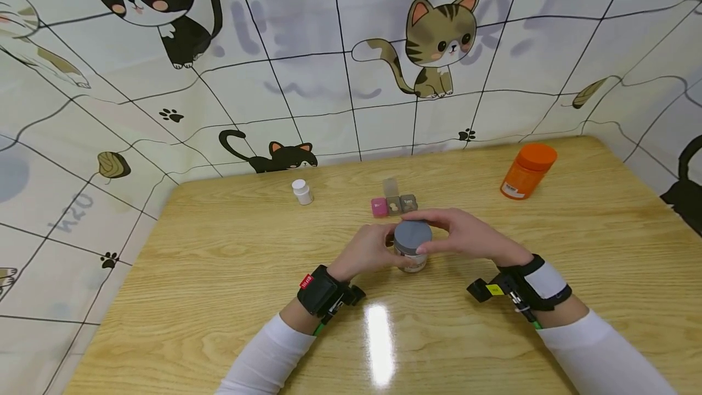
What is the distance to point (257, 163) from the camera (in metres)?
0.62

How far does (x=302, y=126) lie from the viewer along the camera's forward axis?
0.53 meters

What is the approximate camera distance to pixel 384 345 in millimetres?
372

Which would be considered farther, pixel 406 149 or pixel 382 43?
pixel 406 149

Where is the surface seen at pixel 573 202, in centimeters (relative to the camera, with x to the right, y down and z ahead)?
(40.6, 0.7, 46.7)

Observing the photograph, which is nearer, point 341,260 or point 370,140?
point 341,260

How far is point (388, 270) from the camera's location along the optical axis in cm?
44.4

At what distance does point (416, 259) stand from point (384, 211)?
5.69 inches

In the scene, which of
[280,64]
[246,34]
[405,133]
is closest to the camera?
[246,34]

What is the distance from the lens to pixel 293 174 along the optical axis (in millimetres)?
631

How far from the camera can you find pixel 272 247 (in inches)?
19.95

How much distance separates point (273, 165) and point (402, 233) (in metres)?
0.40

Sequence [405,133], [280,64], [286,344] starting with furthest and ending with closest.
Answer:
1. [405,133]
2. [280,64]
3. [286,344]

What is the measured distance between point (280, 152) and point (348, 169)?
0.533ft

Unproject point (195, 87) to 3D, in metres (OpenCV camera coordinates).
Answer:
(-0.245, -0.200, 0.422)

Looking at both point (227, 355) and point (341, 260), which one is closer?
point (341, 260)

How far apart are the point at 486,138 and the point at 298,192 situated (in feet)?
1.37

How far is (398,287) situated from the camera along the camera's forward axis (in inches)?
16.61

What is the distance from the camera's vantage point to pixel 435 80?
44.8 cm

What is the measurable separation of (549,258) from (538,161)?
0.562 ft

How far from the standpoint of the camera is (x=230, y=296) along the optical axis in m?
0.46

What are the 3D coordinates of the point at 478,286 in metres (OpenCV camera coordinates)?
(0.177, 0.131, 0.350)

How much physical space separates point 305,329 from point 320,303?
5.5 centimetres
